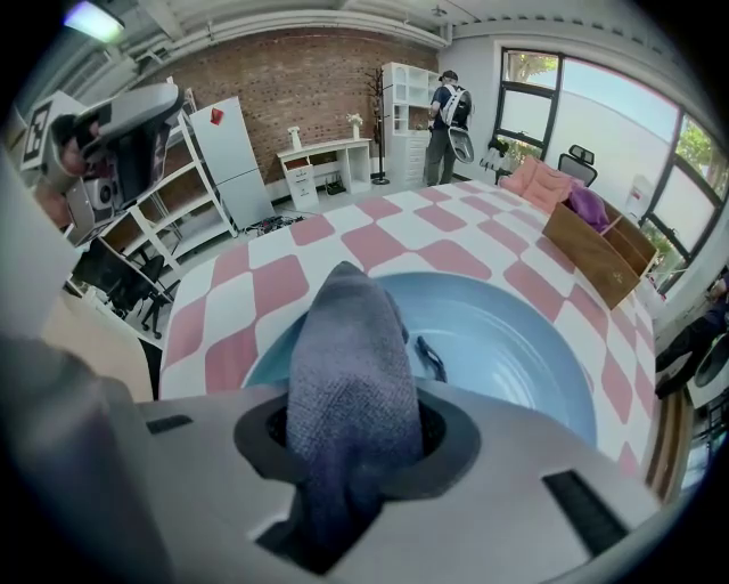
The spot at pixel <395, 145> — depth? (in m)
2.23 m, roughly.

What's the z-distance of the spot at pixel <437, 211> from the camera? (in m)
Roughly 0.28 m.

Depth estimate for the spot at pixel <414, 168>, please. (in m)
It's roughly 2.39 m from the lens.

